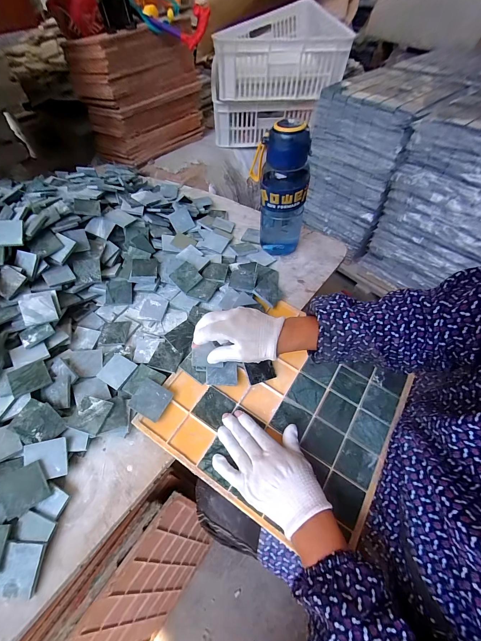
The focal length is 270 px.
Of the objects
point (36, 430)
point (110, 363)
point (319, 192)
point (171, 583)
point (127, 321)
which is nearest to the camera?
point (36, 430)

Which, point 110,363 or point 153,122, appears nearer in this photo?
point 110,363

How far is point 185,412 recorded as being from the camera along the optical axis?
1.260 feet

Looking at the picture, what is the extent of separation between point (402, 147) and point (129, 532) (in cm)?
113.6

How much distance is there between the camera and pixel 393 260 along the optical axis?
3.327ft

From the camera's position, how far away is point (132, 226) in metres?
0.585

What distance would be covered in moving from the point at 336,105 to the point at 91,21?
0.891m

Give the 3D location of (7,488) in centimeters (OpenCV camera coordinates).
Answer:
(-28.9, 20.8, 29.7)

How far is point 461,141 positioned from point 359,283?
526 mm

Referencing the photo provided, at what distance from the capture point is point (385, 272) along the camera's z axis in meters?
1.057

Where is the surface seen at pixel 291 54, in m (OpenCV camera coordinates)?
(0.177, -0.946, 1.045)

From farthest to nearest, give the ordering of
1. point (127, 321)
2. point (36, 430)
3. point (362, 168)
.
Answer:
point (362, 168) → point (127, 321) → point (36, 430)

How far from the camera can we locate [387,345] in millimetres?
349

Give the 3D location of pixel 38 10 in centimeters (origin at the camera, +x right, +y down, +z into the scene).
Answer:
(-123.0, -185.3, 168.7)

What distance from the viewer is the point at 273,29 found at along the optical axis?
1734 mm

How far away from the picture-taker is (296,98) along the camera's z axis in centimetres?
112.3

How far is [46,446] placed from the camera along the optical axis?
1.079 ft

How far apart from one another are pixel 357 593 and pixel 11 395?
0.472m

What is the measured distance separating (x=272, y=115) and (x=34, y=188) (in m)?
1.018

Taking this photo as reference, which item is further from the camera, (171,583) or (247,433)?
(171,583)

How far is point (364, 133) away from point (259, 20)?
1.513 metres

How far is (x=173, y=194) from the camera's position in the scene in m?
0.802

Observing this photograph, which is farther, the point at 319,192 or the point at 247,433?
the point at 319,192
